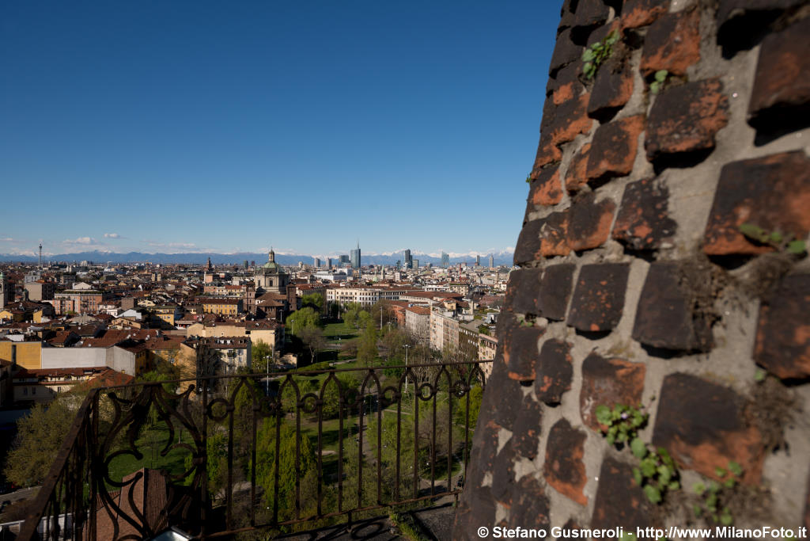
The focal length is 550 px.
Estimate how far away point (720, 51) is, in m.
0.713
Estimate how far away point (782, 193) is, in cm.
66.2
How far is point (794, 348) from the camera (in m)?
0.646
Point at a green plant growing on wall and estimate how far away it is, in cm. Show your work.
Pixel: (717, 494)
Edges: (707, 516), (733, 461)
Apparent size = sqrt((733 - 707)^2 + (516 - 461)^2) = 61 px
Physical size ≈ 7.6 cm
Depth = focal length * physical size / apparent size = 550 * 7.6 / 61 = 68.5 cm
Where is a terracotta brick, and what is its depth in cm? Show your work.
Pixel: (706, 428)
Edges: (661, 391), (761, 471)
Apparent size = sqrt((761 - 661)^2 + (471 - 391)^2) = 128 px
Physical size ≈ 15.9 cm
Depth = focal length * physical size / apparent size = 550 * 15.9 / 128 = 68.3 cm
